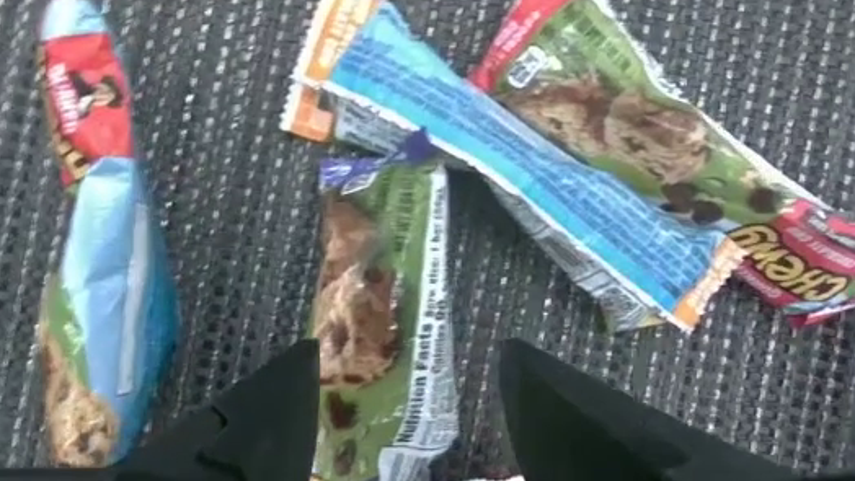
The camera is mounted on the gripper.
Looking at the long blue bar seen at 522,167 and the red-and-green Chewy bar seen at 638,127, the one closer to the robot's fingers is the long blue bar.
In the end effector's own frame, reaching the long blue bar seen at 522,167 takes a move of 2.8cm to the right, 3.4cm up and 3.4cm forward.
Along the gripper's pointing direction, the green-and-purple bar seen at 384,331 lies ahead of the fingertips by 1.9cm.
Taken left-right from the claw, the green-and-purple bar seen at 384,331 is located 0.5cm to the left.
